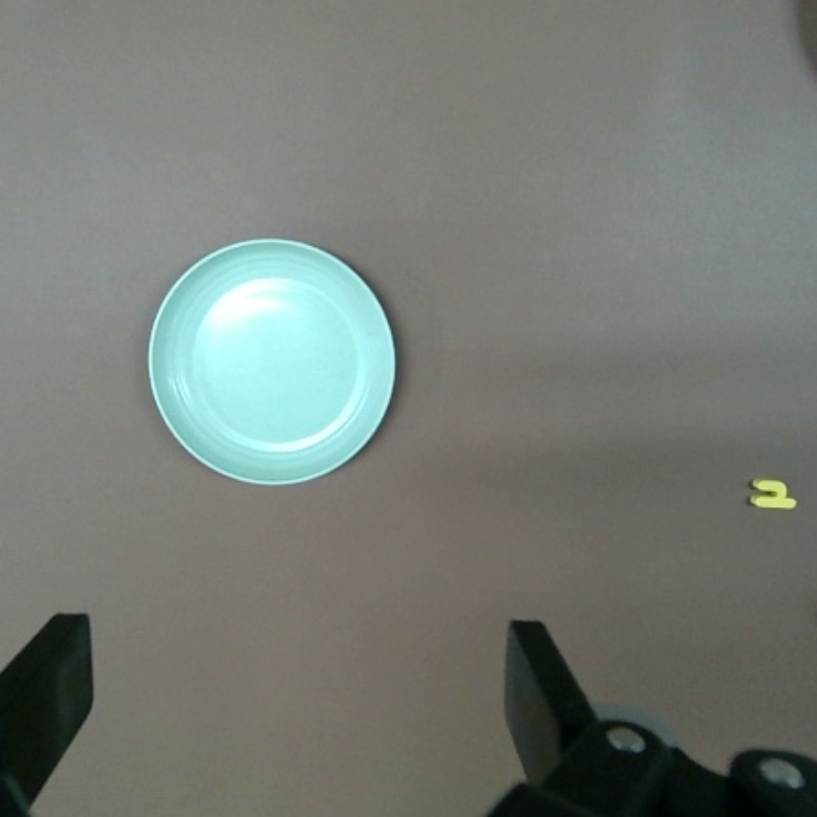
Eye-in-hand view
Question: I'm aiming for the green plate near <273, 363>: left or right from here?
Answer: Left.

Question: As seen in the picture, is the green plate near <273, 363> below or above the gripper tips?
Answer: Above.

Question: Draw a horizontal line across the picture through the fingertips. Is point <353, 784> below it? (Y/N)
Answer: Y.

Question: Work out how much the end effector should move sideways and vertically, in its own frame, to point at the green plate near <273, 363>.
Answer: 0.051 meters to the left and 0.045 meters up.

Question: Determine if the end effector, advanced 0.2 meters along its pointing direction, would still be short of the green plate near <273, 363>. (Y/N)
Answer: Y.

